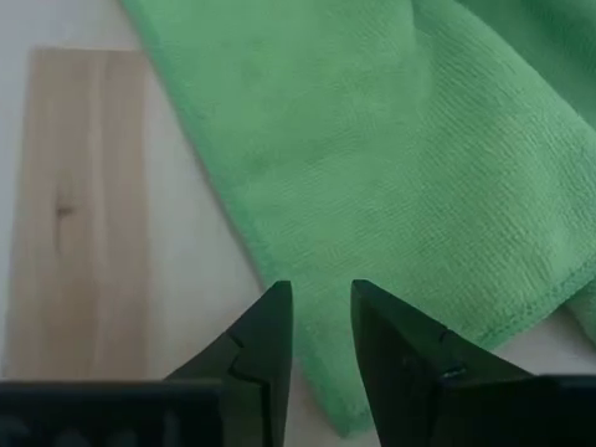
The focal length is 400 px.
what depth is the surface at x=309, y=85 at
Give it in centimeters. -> The camera is 15.3 cm from the surface at x=309, y=85.
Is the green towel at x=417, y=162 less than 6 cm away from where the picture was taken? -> No.
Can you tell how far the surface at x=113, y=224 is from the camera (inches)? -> That's 5.1 in.
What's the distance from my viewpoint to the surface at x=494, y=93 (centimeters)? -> Its depth is about 14.8 cm.
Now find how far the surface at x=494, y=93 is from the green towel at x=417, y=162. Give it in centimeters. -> roughly 3.7 cm
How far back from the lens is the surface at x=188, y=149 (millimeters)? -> Around 143 mm.
